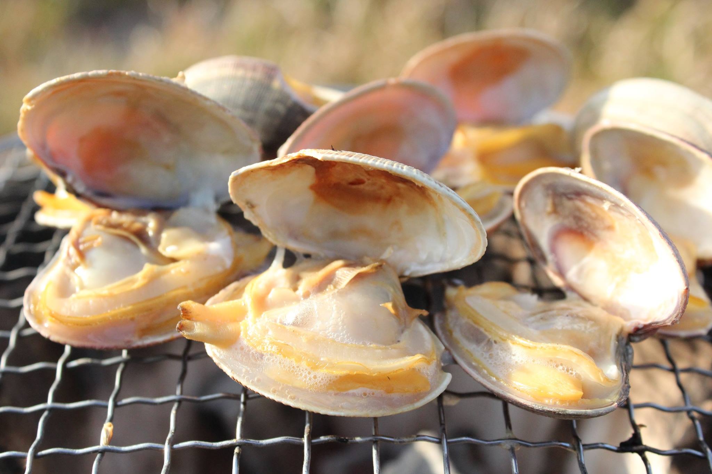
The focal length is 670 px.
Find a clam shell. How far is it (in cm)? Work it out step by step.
Location: (359, 209)
Edges: (229, 182), (485, 239)
Span in pixels = sqrt((485 - 229)^2 + (239 - 182)^2) = 262 px
Actual span: about 4.4 cm
Distance from the camera = focal length * actual span / span in pixels = 670 * 4.4 / 262 = 11.3 cm
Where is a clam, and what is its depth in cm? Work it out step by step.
Location: (340, 286)
Edges: (280, 401), (396, 163)
Span in pixels = sqrt((396 - 280)^2 + (401 - 163)^2) = 265 px
Actual span: about 4.1 cm
Distance from the camera = focal length * actual span / span in pixels = 670 * 4.1 / 265 = 10.4 cm
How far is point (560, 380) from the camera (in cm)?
9.9
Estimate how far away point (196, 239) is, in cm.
12.2
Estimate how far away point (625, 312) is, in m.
0.112
